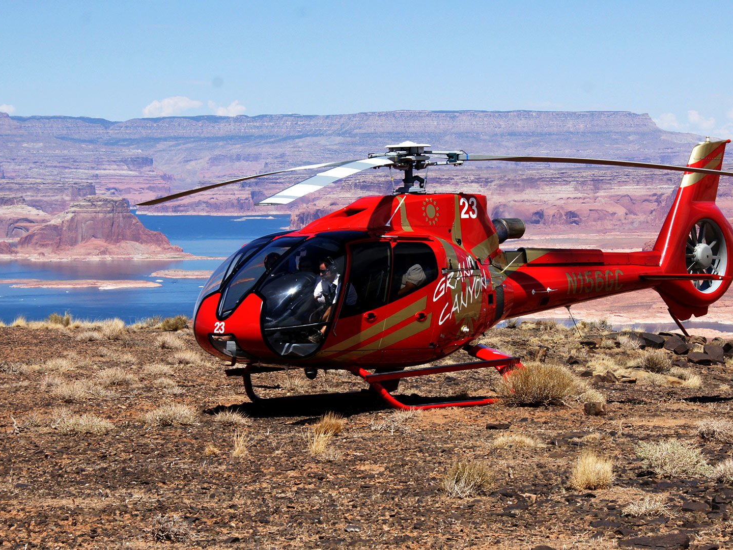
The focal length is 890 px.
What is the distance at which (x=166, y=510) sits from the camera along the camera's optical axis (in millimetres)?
7530

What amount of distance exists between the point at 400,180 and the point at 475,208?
1547 millimetres

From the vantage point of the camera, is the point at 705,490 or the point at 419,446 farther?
the point at 419,446

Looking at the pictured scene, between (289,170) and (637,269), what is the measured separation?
8.09m

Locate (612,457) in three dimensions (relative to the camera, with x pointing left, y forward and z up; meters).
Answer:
(-2.57, 9.17, -1.90)

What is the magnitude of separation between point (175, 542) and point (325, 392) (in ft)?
25.3

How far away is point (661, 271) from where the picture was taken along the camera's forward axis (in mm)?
16140

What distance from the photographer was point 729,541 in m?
6.43

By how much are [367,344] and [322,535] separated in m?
4.90

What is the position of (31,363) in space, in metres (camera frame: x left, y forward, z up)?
(6.41, 17.21, -1.69)

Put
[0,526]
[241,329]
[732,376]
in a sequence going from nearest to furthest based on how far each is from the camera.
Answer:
1. [0,526]
2. [241,329]
3. [732,376]

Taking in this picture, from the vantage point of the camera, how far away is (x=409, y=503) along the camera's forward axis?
768 cm

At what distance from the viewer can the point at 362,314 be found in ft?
37.7

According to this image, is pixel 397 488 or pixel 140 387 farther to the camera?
pixel 140 387

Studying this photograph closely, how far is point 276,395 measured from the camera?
1410 cm

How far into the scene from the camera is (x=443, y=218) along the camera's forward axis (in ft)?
43.0

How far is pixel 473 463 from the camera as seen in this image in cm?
848

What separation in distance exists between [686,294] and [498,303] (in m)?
5.10

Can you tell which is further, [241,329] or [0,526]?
[241,329]

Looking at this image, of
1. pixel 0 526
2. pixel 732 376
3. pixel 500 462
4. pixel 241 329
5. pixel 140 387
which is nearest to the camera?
pixel 0 526

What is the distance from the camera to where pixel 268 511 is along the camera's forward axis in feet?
24.7

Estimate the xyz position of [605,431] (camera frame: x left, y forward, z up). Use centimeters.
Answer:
(-293, 1074, -191)

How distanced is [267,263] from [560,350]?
11.3 metres
